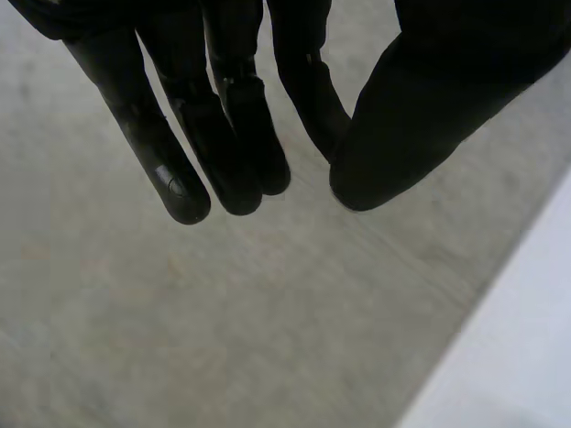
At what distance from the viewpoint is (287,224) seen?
0.563m

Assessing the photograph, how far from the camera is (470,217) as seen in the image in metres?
0.585

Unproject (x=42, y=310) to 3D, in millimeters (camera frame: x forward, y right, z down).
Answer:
(523, -357, 142)

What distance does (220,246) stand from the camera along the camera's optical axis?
55.2 centimetres

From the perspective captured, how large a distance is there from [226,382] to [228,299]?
0.122 m

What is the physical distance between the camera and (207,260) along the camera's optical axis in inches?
21.57

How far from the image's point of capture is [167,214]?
21.72 inches

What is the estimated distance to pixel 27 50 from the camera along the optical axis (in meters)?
0.566

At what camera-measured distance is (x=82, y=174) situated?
549mm

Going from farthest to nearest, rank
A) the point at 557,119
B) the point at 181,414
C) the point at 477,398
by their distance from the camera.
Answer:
1. the point at 557,119
2. the point at 181,414
3. the point at 477,398

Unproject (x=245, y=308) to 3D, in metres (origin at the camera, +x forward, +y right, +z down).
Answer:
(0.543, -0.061, 0.143)

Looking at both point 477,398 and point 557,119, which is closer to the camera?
point 477,398

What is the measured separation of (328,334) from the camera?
1.797 feet

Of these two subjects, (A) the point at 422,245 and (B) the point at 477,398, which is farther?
(A) the point at 422,245

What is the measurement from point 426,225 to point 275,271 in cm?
25.4

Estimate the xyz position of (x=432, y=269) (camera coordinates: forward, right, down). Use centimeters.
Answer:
(57.1, 23.4, 8.9)

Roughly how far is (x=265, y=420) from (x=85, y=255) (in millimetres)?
364

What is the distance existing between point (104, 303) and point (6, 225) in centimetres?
18.8

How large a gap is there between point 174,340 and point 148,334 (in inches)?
1.59

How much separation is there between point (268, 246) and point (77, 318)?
30.0 cm

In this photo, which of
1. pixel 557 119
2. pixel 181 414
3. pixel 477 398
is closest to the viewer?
pixel 477 398

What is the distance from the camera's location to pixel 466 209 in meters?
0.587
